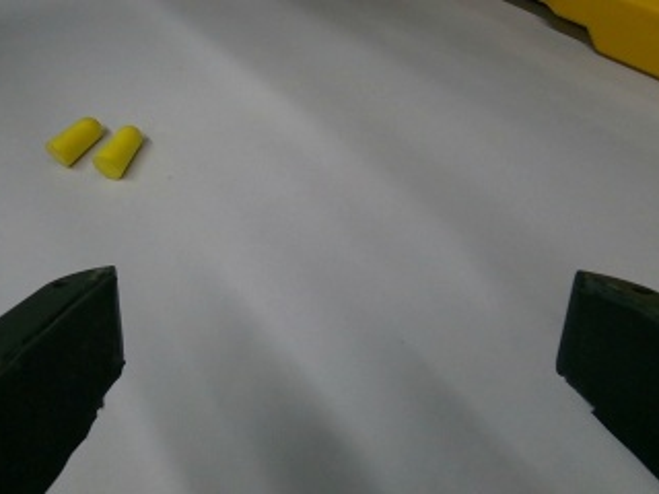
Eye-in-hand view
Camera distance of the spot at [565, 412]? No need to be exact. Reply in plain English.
The camera's distance to the spot at [565, 412] comes out to 13 cm.
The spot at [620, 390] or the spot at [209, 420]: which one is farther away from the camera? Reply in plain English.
Between the spot at [620, 390] and the spot at [209, 420], the more distant from the lens is the spot at [209, 420].
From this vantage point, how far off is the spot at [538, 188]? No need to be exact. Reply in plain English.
Seen from the camera, the spot at [538, 188] lies at a depth of 17 cm.
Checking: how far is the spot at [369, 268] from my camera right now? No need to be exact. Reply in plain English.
The distance from the camera to the spot at [369, 268] is 15 cm.
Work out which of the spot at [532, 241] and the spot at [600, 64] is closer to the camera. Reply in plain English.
From the camera's viewpoint, the closer of the spot at [532, 241] and the spot at [600, 64] is the spot at [532, 241].
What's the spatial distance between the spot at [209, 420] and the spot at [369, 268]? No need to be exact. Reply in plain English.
Going straight from the spot at [209, 420] to the spot at [369, 268] covers 7 cm.
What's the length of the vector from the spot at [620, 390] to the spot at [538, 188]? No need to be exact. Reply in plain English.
The actual distance between the spot at [620, 390] and the spot at [538, 188] is close to 10 cm.
